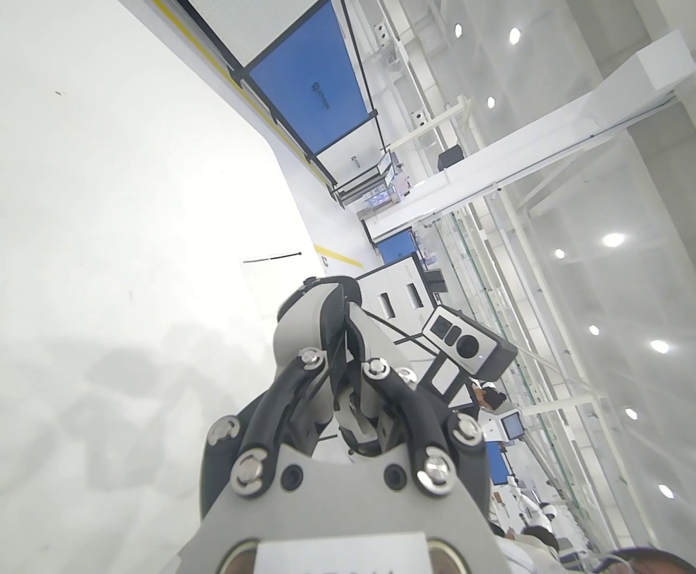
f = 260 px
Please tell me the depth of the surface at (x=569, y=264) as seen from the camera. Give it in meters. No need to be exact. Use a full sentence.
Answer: The z-distance from the camera to the surface at (x=569, y=264) is 3.6 m.
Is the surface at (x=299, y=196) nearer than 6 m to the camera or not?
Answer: Yes.
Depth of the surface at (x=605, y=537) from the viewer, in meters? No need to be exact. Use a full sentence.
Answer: Along the camera's viewing axis, the surface at (x=605, y=537) is 3.4 m out.
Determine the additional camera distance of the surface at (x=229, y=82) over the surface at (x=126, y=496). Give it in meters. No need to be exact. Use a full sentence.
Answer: The surface at (x=229, y=82) sits deeper in the scene than the surface at (x=126, y=496), by 1.6 m.
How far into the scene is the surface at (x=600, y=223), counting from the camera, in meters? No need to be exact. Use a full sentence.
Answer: The surface at (x=600, y=223) lies at roughly 2.9 m from the camera.
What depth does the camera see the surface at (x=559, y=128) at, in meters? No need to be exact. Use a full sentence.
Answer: In camera coordinates, the surface at (x=559, y=128) has a depth of 2.5 m.
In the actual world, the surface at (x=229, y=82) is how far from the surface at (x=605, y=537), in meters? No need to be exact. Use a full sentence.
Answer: The surface at (x=605, y=537) lies at a distance from the surface at (x=229, y=82) of about 7.4 m.
